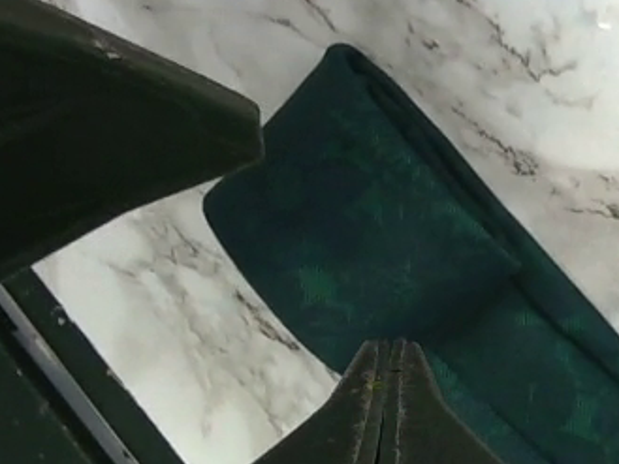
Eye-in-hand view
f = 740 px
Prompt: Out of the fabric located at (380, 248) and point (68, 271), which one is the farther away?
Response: point (68, 271)

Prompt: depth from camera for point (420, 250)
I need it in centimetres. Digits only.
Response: 18.2

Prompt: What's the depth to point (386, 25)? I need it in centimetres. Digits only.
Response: 22.4

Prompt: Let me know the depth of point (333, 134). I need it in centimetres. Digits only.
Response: 19.4

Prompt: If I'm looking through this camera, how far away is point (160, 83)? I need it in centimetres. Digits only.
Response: 12.6

